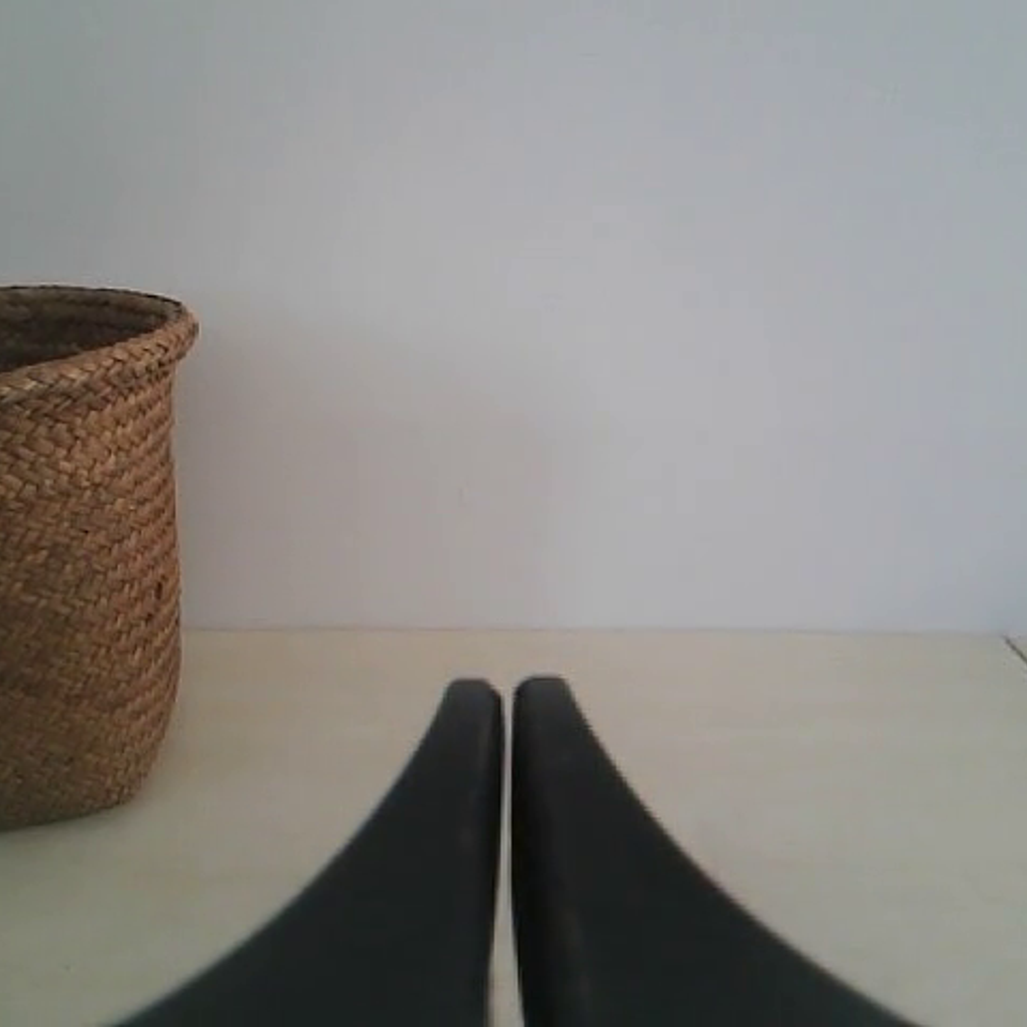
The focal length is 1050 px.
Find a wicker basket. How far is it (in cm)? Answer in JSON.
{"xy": [7, 529], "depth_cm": 45.7}
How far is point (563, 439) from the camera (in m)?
0.671
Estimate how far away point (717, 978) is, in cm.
6.3
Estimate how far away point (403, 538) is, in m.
0.696
